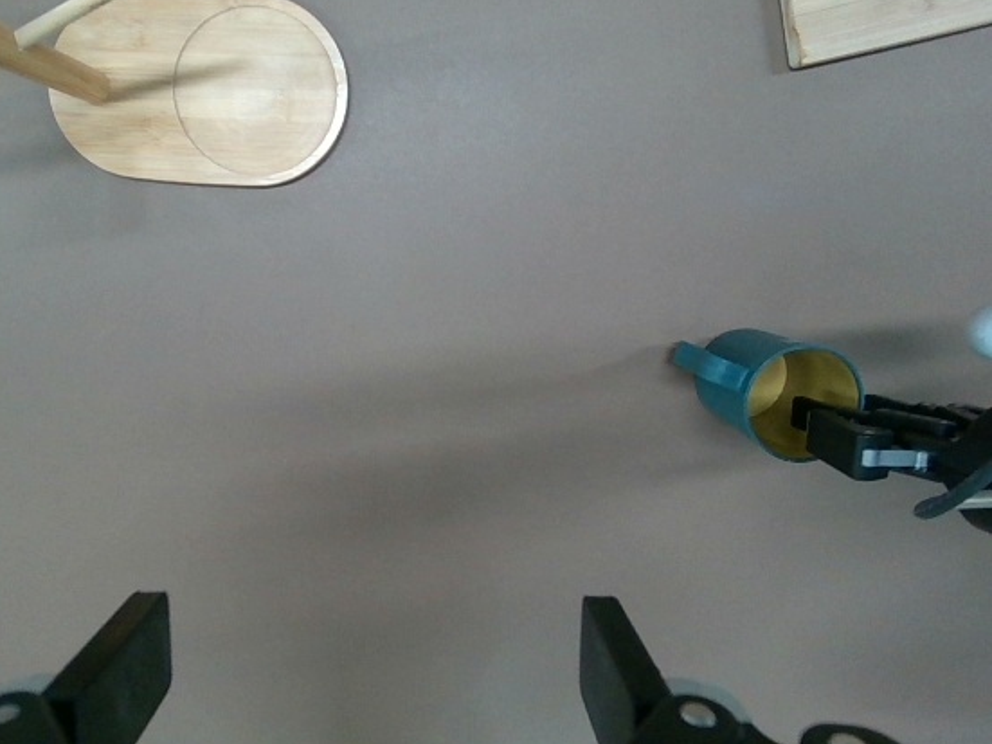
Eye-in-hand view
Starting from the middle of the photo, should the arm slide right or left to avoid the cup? left
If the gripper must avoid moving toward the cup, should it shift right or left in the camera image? left
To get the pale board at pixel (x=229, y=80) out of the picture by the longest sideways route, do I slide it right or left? right
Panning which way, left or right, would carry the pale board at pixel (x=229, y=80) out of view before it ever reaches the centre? right
